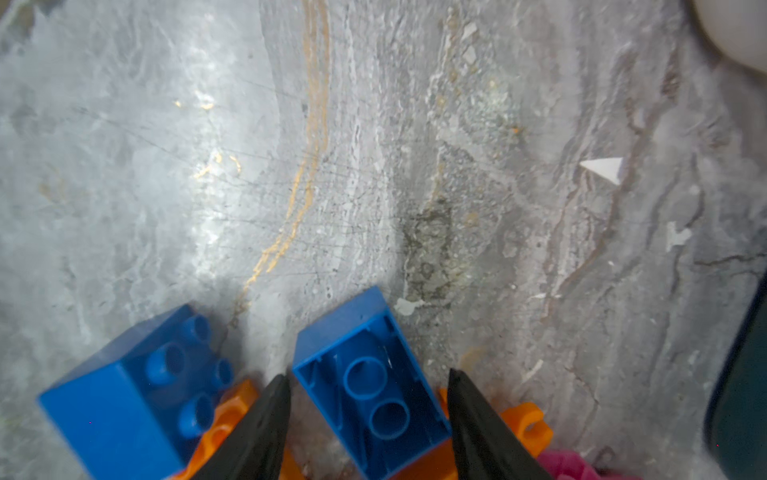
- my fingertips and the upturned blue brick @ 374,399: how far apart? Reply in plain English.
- Measured from the fingertips, the upturned blue brick @ 374,399 is 1.0 cm away.
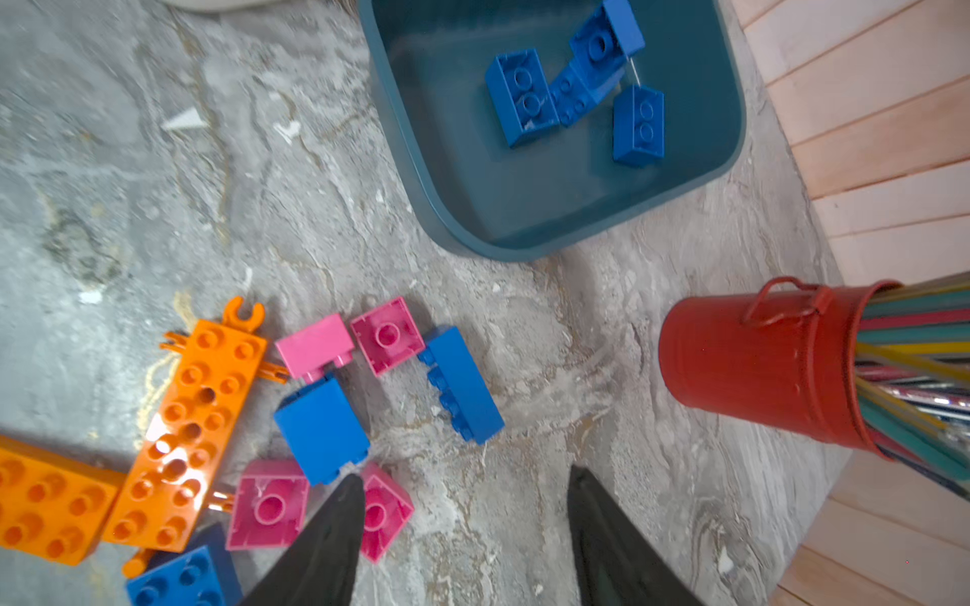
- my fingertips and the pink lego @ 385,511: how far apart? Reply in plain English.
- Measured from the fingertips, the pink lego @ 385,511 is 11.1 cm away.
